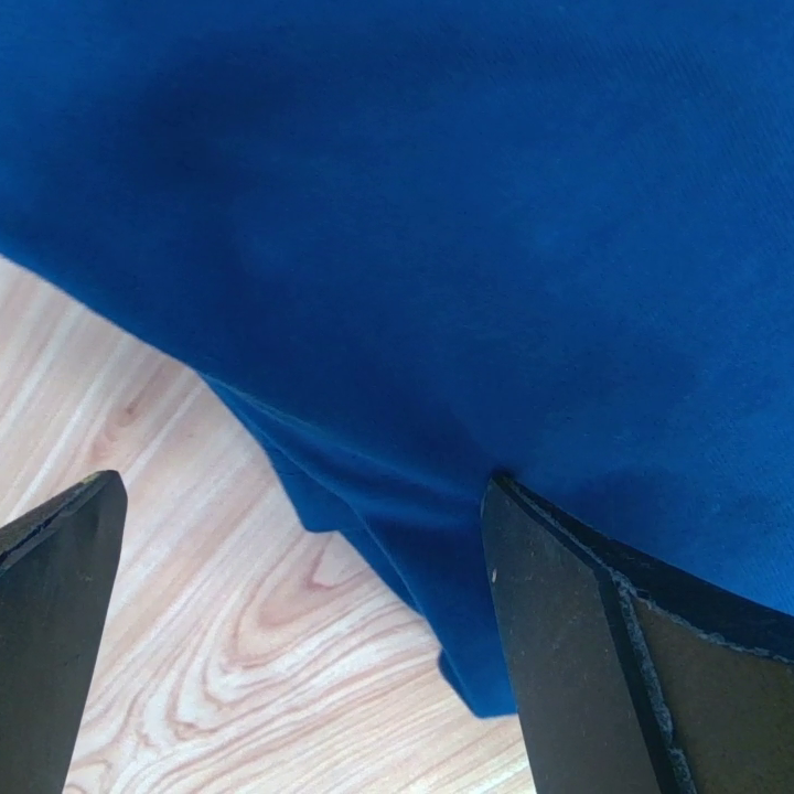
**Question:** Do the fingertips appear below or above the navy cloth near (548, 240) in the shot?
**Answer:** below

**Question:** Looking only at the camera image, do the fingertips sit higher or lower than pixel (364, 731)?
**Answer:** higher

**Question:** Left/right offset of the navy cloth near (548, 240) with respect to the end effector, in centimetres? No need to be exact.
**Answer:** right: 5 cm

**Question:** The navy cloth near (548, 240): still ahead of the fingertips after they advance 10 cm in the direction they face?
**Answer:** no

